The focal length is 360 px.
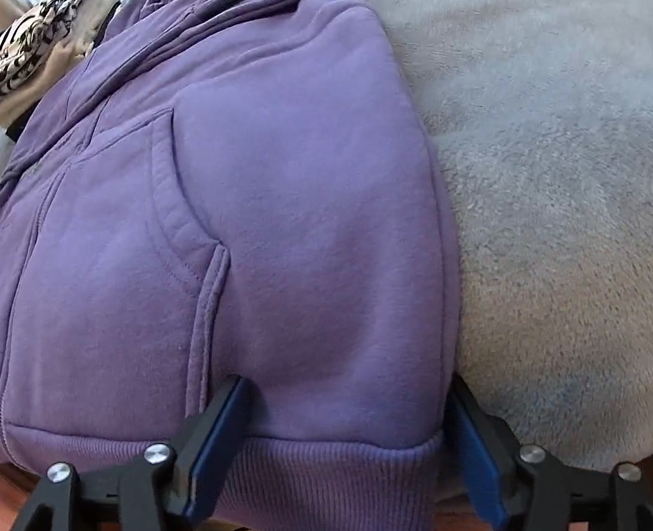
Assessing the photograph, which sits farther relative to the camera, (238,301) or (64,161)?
(64,161)

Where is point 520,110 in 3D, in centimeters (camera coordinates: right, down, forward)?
(7.9, -6.6, 12.5)

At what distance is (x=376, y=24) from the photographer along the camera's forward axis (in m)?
0.165

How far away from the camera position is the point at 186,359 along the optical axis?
111 mm

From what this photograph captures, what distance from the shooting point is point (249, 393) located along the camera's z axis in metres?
0.101

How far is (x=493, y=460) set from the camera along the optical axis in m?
0.064

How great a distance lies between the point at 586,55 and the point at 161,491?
0.238 m

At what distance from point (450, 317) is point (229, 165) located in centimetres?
11.0

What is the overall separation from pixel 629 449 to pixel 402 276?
0.092 meters

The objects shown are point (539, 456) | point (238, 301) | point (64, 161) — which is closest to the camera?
point (539, 456)

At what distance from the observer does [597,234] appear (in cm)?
9.5

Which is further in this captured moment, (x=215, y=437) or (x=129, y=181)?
(x=129, y=181)

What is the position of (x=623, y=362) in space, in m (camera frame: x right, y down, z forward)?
(0.089, 0.028, 0.078)

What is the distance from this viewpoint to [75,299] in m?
0.139

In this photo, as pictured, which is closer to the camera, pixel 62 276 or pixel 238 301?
pixel 238 301

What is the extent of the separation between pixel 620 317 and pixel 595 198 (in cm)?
4.3

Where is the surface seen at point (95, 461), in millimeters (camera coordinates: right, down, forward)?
(-93, 76, 106)

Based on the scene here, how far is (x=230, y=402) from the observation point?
92 mm

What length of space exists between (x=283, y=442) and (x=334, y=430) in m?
0.016

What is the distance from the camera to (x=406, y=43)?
0.168m

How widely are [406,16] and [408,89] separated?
3.91 inches

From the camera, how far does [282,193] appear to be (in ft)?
0.419

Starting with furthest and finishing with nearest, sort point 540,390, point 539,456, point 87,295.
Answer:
point 87,295 → point 540,390 → point 539,456
